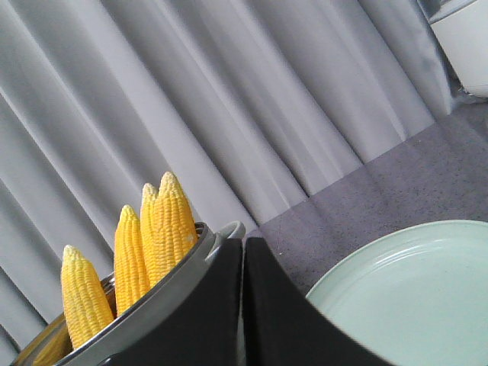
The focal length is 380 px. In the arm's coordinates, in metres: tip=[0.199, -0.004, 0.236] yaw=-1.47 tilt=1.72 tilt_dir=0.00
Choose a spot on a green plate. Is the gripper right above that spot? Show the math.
Green plate: pixel (411, 297)
Going straight down, the gripper lands: below the image
Gap right in the image ≈ 0.064 m
Gap up in the image ≈ 0.173 m
Image right, in the arm's axes = (cos(yaw), sin(yaw)) = (cos(-1.47), sin(-1.47)) = (0.101, -0.995)
Image up, in the arm's axes = (-sin(yaw), cos(yaw)) = (0.995, 0.101)
Move = gap right * image right + gap up * image up = 0.064 * (0.101, -0.995) + 0.173 * (0.995, 0.101) = (0.179, -0.046) m
New position = tip + move = (0.199, -0.004) + (0.179, -0.046) = (0.378, -0.050) m
Length of the move = sqrt(0.179^2 + (-0.046)^2) = 0.185 m
Lined up (within 0.02 m)? 0.185 >= 0.02, so no
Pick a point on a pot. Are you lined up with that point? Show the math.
Pot: pixel (152, 313)
Going straight down, the gripper lands: below the image
Gap right in the image ≈ -0.116 m
Gap up in the image ≈ 0.159 m
Image right, in the arm's axes = (cos(yaw), sin(yaw)) = (cos(-1.47), sin(-1.47)) = (0.101, -0.995)
Image up, in the arm's axes = (-sin(yaw), cos(yaw)) = (0.995, 0.101)
Move = gap right * image right + gap up * image up = -0.116 * (0.101, -0.995) + 0.159 * (0.995, 0.101) = (0.146, 0.131) m
New position = tip + move = (0.199, -0.004) + (0.146, 0.131) = (0.345, 0.127) m
Length of the move = sqrt(0.146^2 + 0.131^2) = 0.196 m
Lined up (within 0.02 m)? 0.196 >= 0.02, so no
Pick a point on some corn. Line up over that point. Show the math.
Corn: pixel (171, 221)
Going straight down, the gripper lands: below the image
Gap right in the image ≈ -0.097 m
Gap up in the image ≈ 0.264 m
Image right, in the arm's axes = (cos(yaw), sin(yaw)) = (cos(-1.47), sin(-1.47)) = (0.101, -0.995)
Image up, in the arm's axes = (-sin(yaw), cos(yaw)) = (0.995, 0.101)
Move = gap right * image right + gap up * image up = -0.097 * (0.101, -0.995) + 0.264 * (0.995, 0.101) = (0.253, 0.123) m
New position = tip + move = (0.199, -0.004) + (0.253, 0.123) = (0.452, 0.119) m
Length of the move = sqrt(0.253^2 + 0.123^2) = 0.281 m
Lined up to begin with (within 0.02 m)? 0.281 >= 0.02, so no
